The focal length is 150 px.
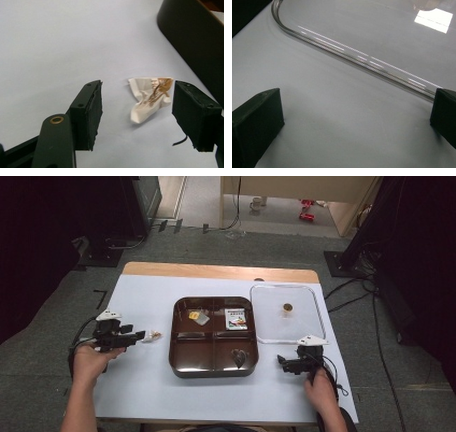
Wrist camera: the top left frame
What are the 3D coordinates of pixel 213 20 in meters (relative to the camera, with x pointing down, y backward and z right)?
(-0.059, -0.134, 0.093)

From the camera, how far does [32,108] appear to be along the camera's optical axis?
144mm

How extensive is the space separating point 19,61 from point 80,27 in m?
0.08

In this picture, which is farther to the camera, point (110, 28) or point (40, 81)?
point (110, 28)

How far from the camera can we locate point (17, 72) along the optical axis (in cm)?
15.9

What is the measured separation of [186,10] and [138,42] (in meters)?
0.06

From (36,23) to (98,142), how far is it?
15.6 centimetres

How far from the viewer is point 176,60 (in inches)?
7.26

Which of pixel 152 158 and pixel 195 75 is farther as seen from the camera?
pixel 195 75

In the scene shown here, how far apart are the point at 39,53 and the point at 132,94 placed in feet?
0.36

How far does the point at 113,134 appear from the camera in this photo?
14.0cm

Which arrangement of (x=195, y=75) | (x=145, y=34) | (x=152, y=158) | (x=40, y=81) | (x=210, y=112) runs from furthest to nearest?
(x=145, y=34) → (x=195, y=75) → (x=40, y=81) → (x=152, y=158) → (x=210, y=112)

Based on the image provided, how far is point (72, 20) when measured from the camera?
19.7 centimetres

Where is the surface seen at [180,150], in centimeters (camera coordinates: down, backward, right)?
(6.2, -13.8, 6.4)

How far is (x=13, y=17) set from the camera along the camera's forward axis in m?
0.19

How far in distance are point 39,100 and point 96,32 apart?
10.1cm

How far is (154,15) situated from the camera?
217 millimetres

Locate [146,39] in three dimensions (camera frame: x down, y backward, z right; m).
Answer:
(-0.057, -0.195, 0.045)

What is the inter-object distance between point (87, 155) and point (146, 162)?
0.05m

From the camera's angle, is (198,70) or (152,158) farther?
(198,70)

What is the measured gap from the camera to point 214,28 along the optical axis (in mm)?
135

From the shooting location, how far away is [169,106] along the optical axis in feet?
0.51

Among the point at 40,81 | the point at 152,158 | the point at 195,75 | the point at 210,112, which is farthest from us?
the point at 195,75
